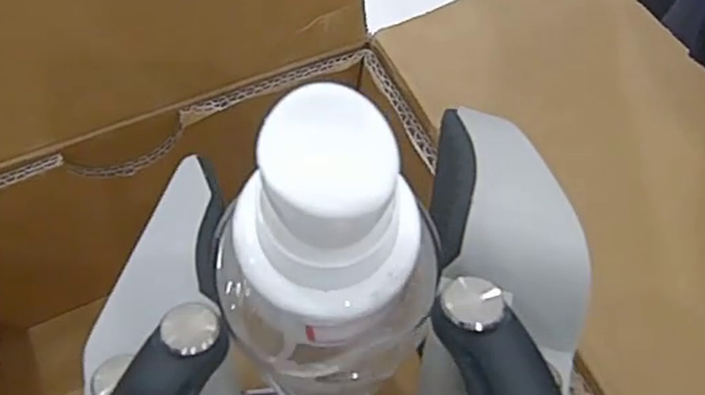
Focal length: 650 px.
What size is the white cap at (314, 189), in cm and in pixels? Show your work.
Real size ≈ 3.1 cm
Edge pixels: (284, 98), (357, 317)
Size in the image = sqrt((357 - 284)^2 + (317 - 98)^2) = 231 px
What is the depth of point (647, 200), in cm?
25.0
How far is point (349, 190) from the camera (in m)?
0.08
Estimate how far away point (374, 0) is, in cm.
50.8
